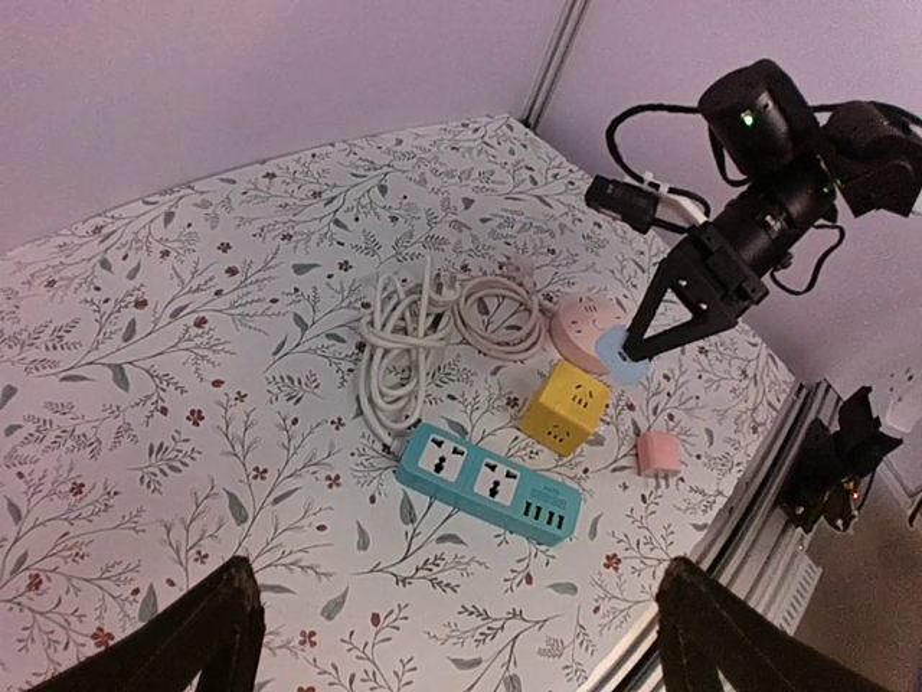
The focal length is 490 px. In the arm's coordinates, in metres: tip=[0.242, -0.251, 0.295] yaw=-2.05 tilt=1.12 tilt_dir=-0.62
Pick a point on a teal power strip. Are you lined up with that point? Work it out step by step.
Teal power strip: pixel (450, 469)
Spot straight below the gripper: (352, 642)
Offset right in the picture ≈ 0.066 m
Offset up in the picture ≈ 0.142 m
Picture right, in the arm's axes = (cos(yaw), sin(yaw)) = (cos(-2.05), sin(-2.05)) = (-0.461, -0.887)
Picture up, in the arm's axes = (-sin(yaw), cos(yaw)) = (0.887, -0.461)
Move = offset right × picture right + offset up × picture up = 0.066 × (-0.461, -0.887) + 0.142 × (0.887, -0.461) = (0.096, -0.124) m
Goal = tip + move = (0.242, -0.251) + (0.096, -0.124) = (0.338, -0.375) m
Length of the move = √(0.096² + (-0.124)²) = 0.157 m
Lined up (within 0.02 m)? 0.157 ≥ 0.02, so no
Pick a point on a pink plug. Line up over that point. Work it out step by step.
Pink plug: pixel (657, 447)
Spot straight below the gripper: (352, 642)
Offset right in the picture ≈ 0.284 m
Offset up in the picture ≈ 0.184 m
Picture right, in the arm's axes = (cos(yaw), sin(yaw)) = (cos(-2.05), sin(-2.05)) = (-0.461, -0.887)
Picture up, in the arm's axes = (-sin(yaw), cos(yaw)) = (0.887, -0.461)
Move = offset right × picture right + offset up × picture up = 0.284 × (-0.461, -0.887) + 0.184 × (0.887, -0.461) = (0.032, -0.337) m
Goal = tip + move = (0.242, -0.251) + (0.032, -0.337) = (0.274, -0.588) m
Length of the move = √(0.032² + (-0.337)²) = 0.339 m
Already lined up (within 0.02 m)? 0.339 ≥ 0.02, so no
